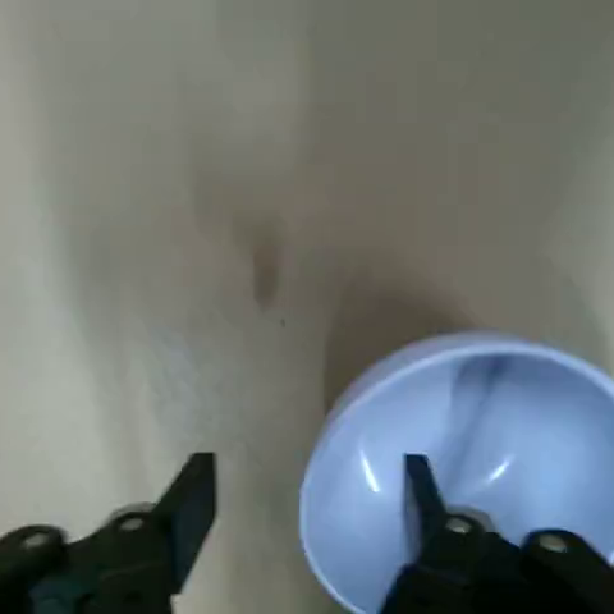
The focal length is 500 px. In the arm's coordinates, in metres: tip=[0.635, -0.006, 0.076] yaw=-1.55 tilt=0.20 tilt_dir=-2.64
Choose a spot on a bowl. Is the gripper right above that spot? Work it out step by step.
Bowl: at (532, 440)
Where the gripper would land: (306, 365)
Error right in the picture: about 0.108 m
Error up in the picture: about -0.035 m
Picture right, in the arm's axes = (cos(yaw), sin(yaw)) = (cos(-1.55), sin(-1.55)) = (0.021, -1.000)
Picture up, in the arm's axes = (-sin(yaw), cos(yaw)) = (1.000, 0.021)
Move = error right * picture right + error up * picture up = 0.108 * (0.021, -1.000) + (-0.035) * (1.000, 0.021) = (-0.033, -0.109) m
Target = tip + move = (0.635, -0.006) + (-0.033, -0.109) = (0.602, -0.115) m
Length of the move = sqrt((-0.033)^2 + (-0.109)^2) = 0.114 m
Lined up (within 0.02 m)? 0.114 >= 0.02, so no
